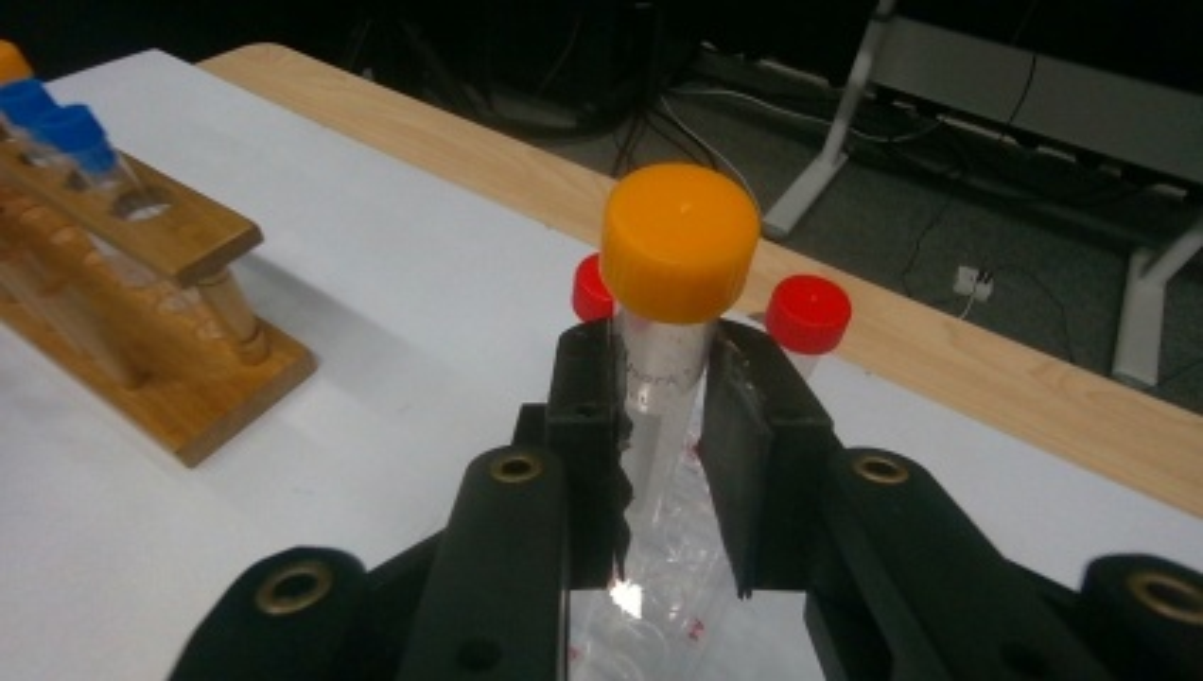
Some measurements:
**Suppose two grippers wait at opposite side edges of the image. Which one, right or left, has the longer reach to the blue cap located at (69, 129)?
a. right b. left**
a

**To slide the wooden rack located at (123, 302) away from the centre of the photo, which side of it should you push on, right or left?
a. right b. left**
a

**Viewed in portrait after a clockwise quarter-turn, does the blue cap located at (69, 129) lie toward the top or bottom?
a. top b. bottom**
a

